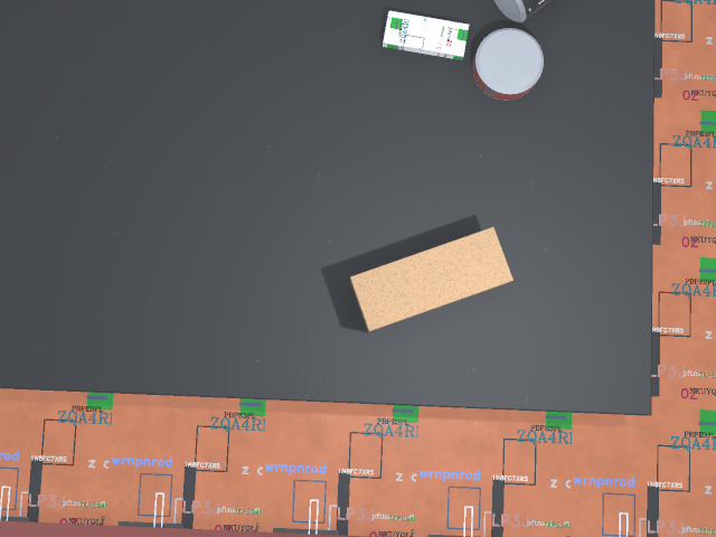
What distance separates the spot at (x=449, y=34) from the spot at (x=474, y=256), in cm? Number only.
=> 30.3
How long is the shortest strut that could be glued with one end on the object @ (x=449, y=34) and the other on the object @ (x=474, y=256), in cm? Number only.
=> 23.0
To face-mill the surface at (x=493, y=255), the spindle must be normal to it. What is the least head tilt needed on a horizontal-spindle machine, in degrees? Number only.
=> 90
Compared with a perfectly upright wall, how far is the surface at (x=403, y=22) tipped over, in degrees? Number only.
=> 90
